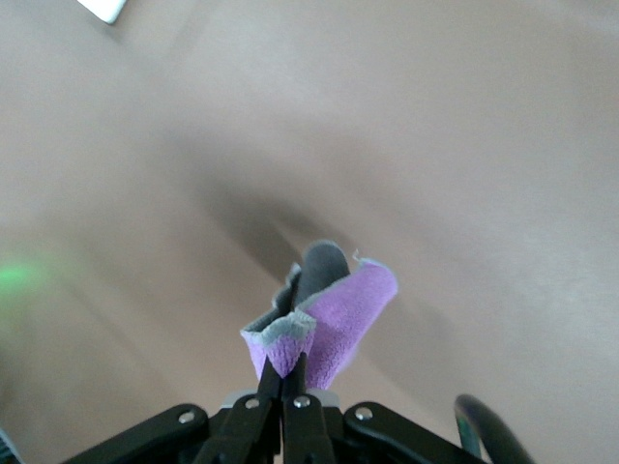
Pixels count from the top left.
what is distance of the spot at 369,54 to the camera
50.4 centimeters.
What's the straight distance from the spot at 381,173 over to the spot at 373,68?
approx 14.3 centimeters
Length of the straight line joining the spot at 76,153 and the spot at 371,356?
Approximately 59.1 centimeters.
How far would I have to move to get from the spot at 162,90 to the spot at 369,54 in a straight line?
Approximately 32.9 centimeters.
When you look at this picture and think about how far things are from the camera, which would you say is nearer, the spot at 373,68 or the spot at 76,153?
The closer one is the spot at 373,68.
